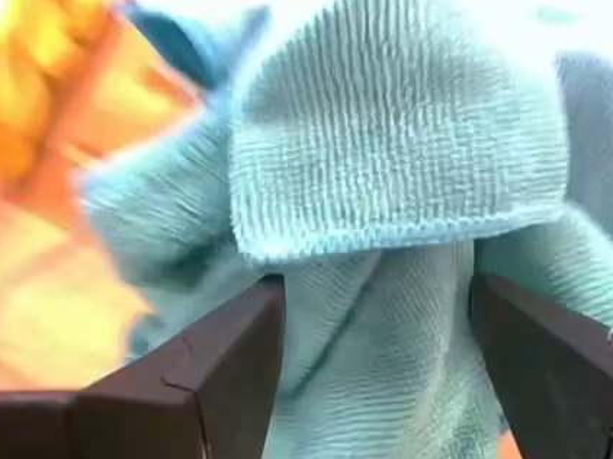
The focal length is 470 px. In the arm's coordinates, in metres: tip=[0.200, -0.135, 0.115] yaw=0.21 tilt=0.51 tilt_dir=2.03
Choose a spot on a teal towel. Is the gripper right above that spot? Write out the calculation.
Teal towel: at (407, 169)
Going straight down, the gripper lands at: (386, 294)
Error right in the picture ≈ 0.005 m
Error up in the picture ≈ 0.024 m
Picture right, in the arm's axes = (cos(yaw), sin(yaw)) = (cos(0.21), sin(0.21)) = (0.978, 0.208)
Picture up, in the arm's axes = (-sin(yaw), cos(yaw)) = (-0.208, 0.978)
Move = error right × picture right + error up × picture up = 0.005 × (0.978, 0.208) + 0.024 × (-0.208, 0.978) = (0.000, 0.025) m
Goal = tip + move = (0.200, -0.135) + (0.000, 0.025) = (0.200, -0.110) m
Distance to move = √(0.000² + 0.025²) = 0.025 m
Lined up (within 0.02 m)? 0.025 ≥ 0.02, so no
